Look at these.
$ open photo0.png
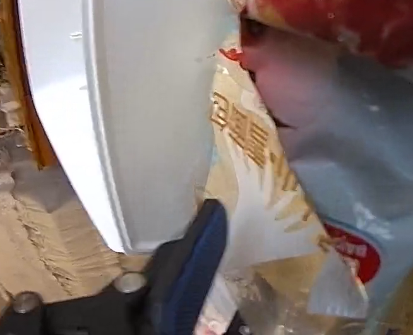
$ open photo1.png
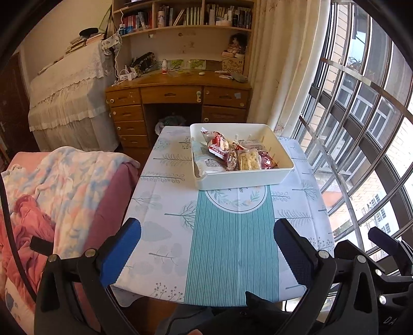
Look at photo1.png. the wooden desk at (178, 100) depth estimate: 110.2 centimetres
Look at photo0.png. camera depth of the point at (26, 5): 32.2 centimetres
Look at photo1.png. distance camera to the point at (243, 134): 61.8 centimetres
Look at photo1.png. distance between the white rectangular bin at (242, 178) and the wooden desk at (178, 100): 92.6 centimetres
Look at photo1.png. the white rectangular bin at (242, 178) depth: 45.0 centimetres
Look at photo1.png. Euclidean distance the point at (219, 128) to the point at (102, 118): 122.4 centimetres
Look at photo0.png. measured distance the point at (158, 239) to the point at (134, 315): 15.8 centimetres
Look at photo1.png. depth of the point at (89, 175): 62.4 centimetres
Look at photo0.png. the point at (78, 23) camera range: 36.6 centimetres
